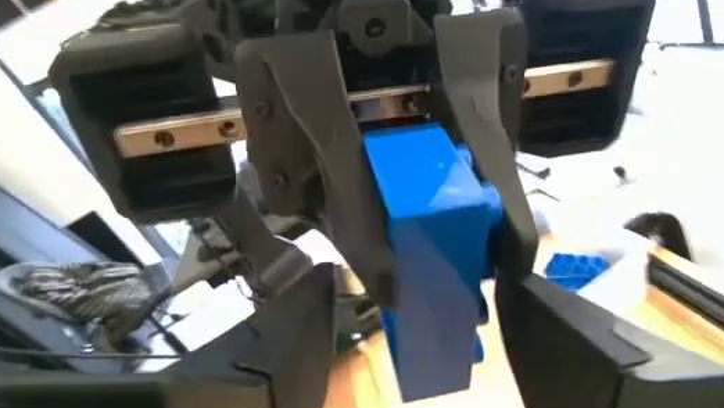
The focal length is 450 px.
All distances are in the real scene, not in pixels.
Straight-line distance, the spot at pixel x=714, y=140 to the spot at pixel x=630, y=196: 50.9 centimetres.
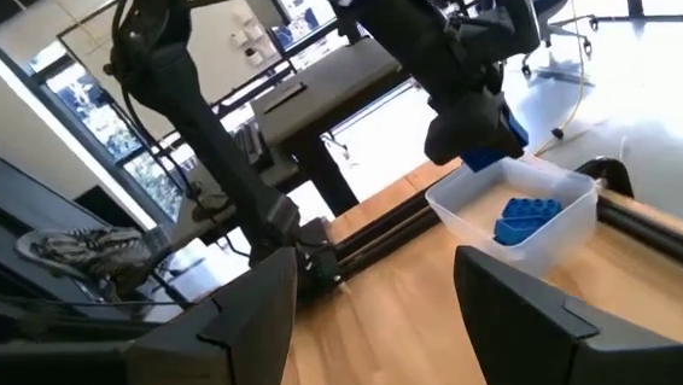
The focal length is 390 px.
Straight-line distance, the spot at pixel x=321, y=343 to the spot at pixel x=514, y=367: 48.2 centimetres.
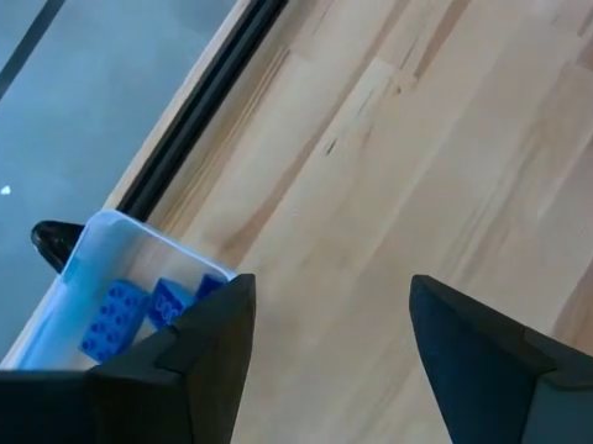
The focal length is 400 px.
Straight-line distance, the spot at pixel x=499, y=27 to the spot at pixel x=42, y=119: 165.0 centimetres.
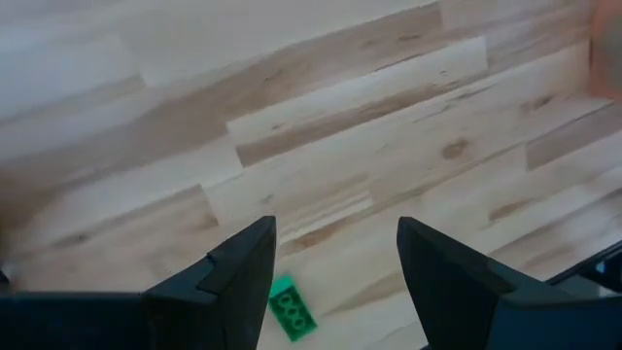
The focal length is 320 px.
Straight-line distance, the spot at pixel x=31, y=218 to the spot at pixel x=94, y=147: 7.8 centimetres.
